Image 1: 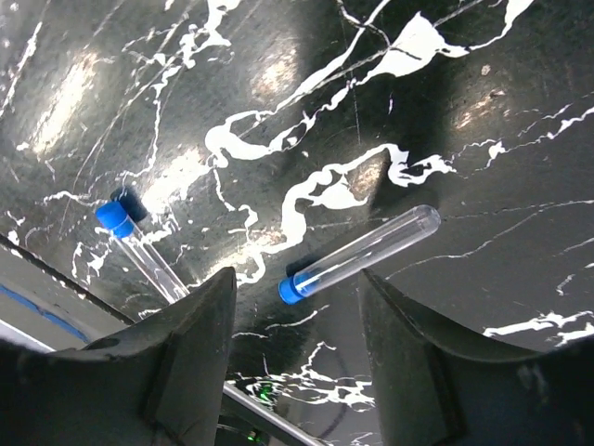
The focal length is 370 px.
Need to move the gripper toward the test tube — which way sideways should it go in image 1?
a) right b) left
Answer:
a
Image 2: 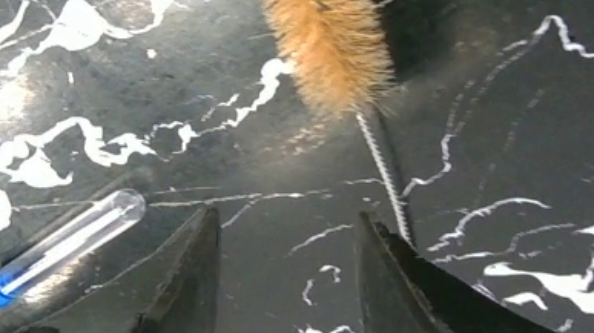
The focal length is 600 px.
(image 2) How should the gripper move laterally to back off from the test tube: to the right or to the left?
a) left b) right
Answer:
b
